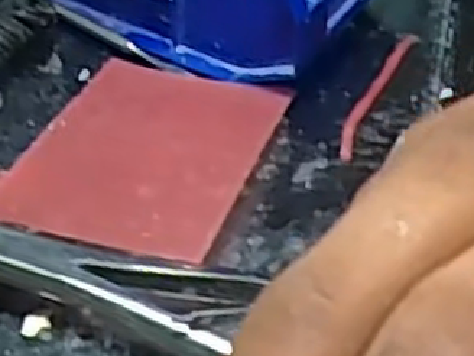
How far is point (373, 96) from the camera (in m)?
0.385
